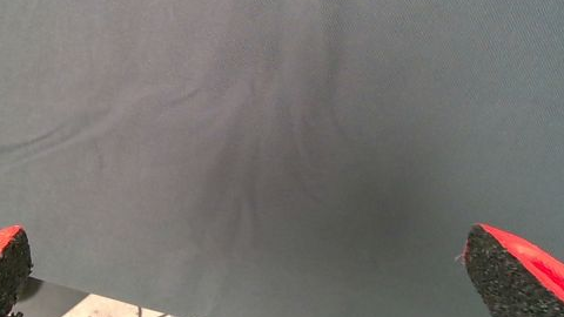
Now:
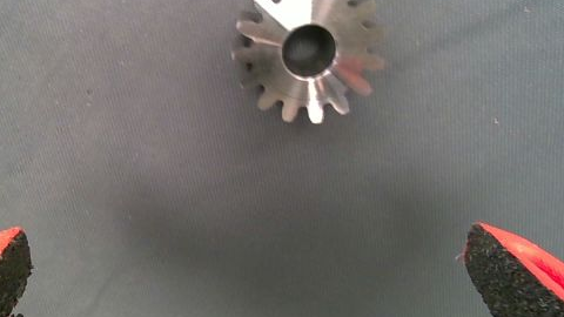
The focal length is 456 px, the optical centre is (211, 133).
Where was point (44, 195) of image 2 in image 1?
out of view
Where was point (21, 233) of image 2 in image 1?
on the gripper
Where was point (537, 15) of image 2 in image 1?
out of view
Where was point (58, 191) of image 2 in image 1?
out of view
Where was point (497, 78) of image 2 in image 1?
out of view
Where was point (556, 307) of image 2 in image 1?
on the gripper
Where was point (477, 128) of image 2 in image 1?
out of view
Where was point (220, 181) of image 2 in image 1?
out of view
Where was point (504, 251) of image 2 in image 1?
on the gripper
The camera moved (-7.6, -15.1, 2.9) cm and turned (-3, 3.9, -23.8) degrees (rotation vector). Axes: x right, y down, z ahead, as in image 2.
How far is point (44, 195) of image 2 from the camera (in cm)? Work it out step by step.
Same point in image 1: out of view, so can't triangulate
Estimated depth ~ 17.1 cm
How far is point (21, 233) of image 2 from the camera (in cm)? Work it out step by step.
Same point in image 1: it moves with the camera, so can't triangulate
Estimated depth ~ 9.4 cm
